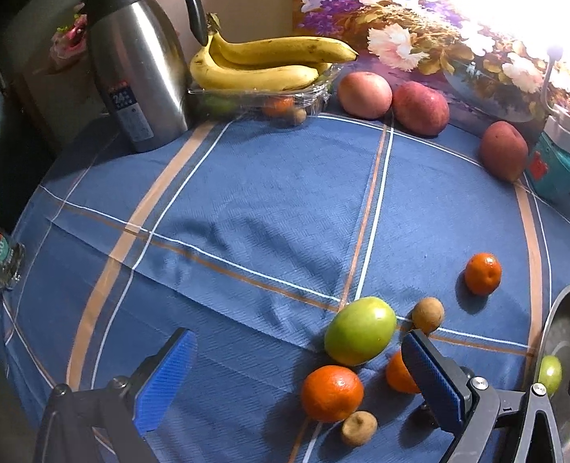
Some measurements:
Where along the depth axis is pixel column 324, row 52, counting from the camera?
23.8 cm
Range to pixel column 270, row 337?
16.8 cm
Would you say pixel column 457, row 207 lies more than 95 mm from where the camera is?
yep
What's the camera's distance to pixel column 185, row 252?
21.0 cm
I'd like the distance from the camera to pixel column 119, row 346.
16.8 cm
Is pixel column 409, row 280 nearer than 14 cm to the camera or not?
nope
